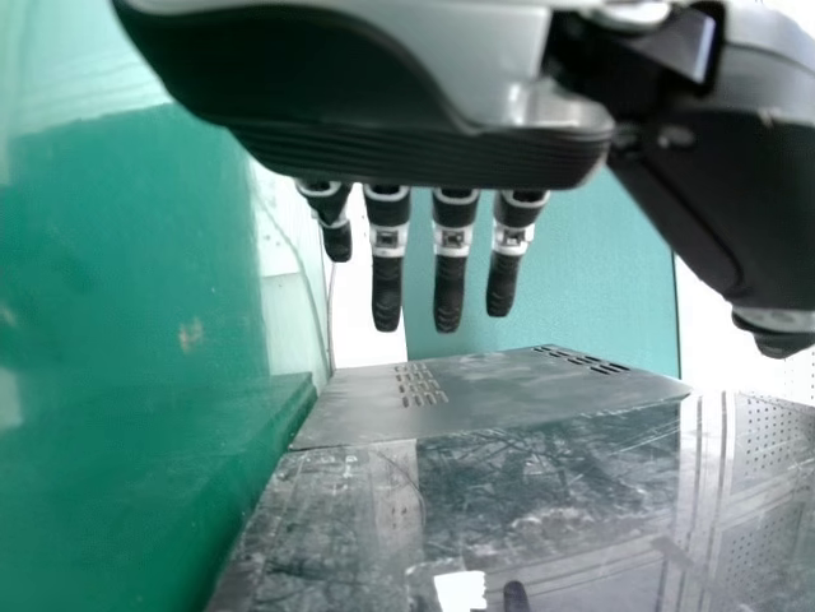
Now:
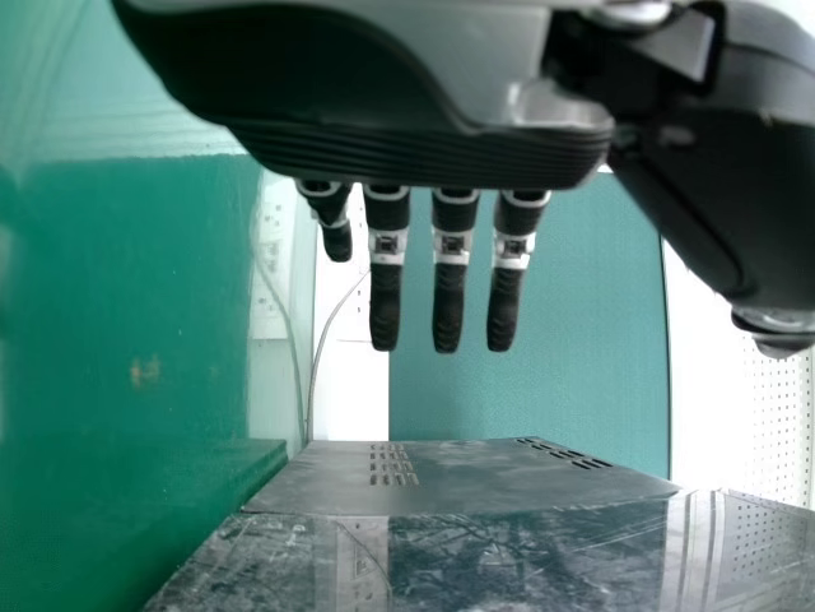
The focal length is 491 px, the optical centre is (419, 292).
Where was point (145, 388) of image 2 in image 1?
[193, 350]
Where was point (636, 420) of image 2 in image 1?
[643, 320]
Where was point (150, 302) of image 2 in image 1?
[185, 267]
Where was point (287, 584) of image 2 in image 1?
[355, 515]
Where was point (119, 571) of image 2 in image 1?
[198, 529]
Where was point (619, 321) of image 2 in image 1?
[621, 225]
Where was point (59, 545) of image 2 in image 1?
[147, 518]
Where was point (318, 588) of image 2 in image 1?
[384, 514]
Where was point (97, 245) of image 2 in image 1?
[132, 223]
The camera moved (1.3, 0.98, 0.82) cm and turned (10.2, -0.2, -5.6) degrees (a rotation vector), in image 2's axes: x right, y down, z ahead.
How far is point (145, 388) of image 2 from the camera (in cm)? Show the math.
Same point in image 1: (193, 350)
Lens distortion: too large to triangulate
Depth by eye ≈ 17.5 cm
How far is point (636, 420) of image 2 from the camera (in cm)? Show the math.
Same point in image 1: (643, 320)
Lens distortion: too large to triangulate
Depth by eye ≈ 77.5 cm
